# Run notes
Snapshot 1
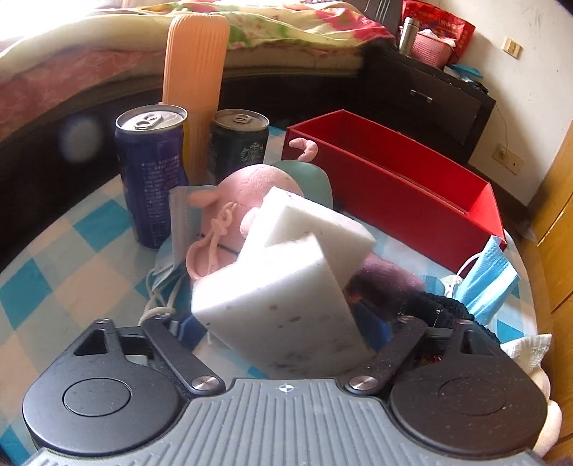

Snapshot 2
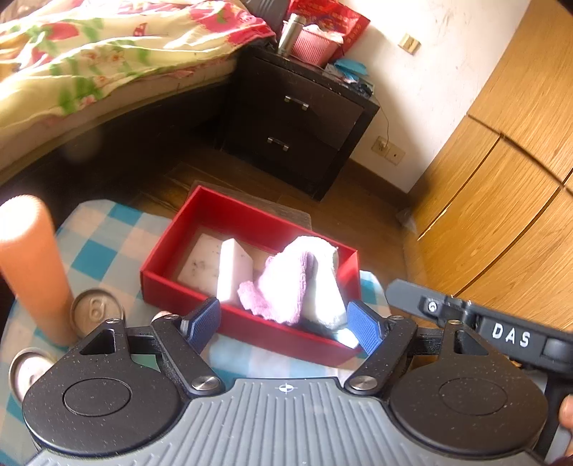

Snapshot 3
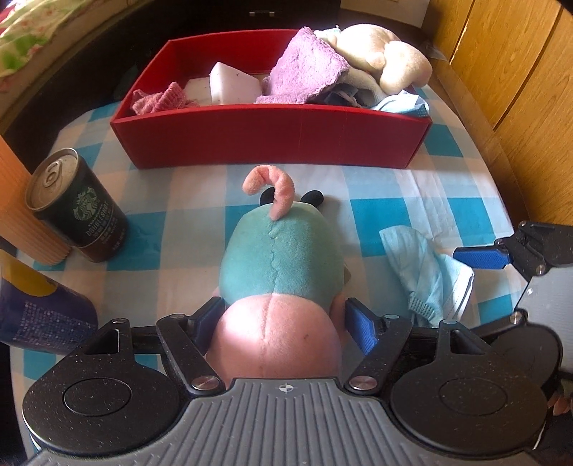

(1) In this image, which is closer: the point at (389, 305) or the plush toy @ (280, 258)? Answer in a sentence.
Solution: Out of the point at (389, 305) and the plush toy @ (280, 258), closest to the camera is the plush toy @ (280, 258).
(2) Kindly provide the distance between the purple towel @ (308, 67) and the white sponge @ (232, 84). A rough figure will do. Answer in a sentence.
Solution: The purple towel @ (308, 67) and the white sponge @ (232, 84) are 8 cm apart.
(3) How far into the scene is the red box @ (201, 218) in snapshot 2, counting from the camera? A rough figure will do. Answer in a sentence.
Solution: Relative to the camera, the red box @ (201, 218) in snapshot 2 sits at a depth of 43 cm.
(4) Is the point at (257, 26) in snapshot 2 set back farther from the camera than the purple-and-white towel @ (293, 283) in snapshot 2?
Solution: Yes.
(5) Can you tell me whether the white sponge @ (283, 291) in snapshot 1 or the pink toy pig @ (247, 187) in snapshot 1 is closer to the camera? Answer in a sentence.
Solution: Weighing the white sponge @ (283, 291) in snapshot 1 against the pink toy pig @ (247, 187) in snapshot 1 for camera distance, the nearer is the white sponge.
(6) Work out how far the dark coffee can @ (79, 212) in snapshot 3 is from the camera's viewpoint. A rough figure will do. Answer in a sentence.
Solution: The dark coffee can @ (79, 212) in snapshot 3 appears at a camera distance of 14 cm.
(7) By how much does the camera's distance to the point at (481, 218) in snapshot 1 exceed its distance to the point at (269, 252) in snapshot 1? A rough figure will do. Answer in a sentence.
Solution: From the viewpoint, the point at (481, 218) in snapshot 1 is farther than the point at (269, 252) in snapshot 1 by approximately 20 cm.
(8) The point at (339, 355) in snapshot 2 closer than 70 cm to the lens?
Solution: Yes.
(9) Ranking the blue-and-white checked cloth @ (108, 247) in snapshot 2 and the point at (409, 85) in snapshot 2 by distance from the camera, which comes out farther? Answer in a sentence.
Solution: Of the blue-and-white checked cloth @ (108, 247) in snapshot 2 and the point at (409, 85) in snapshot 2, the camera is farther from the point at (409, 85) in snapshot 2.
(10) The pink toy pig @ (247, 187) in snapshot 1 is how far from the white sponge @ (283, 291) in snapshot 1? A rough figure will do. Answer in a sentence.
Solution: As the crow flies, the white sponge @ (283, 291) in snapshot 1 to the pink toy pig @ (247, 187) in snapshot 1 is 8 cm.
